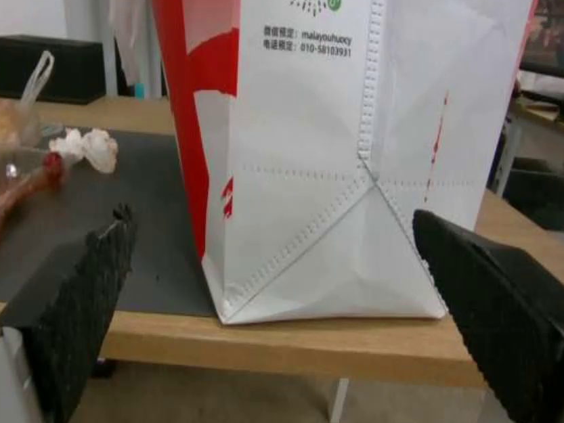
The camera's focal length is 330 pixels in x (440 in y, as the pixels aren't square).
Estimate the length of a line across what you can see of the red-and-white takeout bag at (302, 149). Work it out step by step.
True size: about 24.2 cm
Edges: (179, 149), (494, 149)
Size in pixels = 494 - 179 = 315 px
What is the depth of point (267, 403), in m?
1.147
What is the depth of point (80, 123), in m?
0.624
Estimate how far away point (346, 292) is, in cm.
25.9
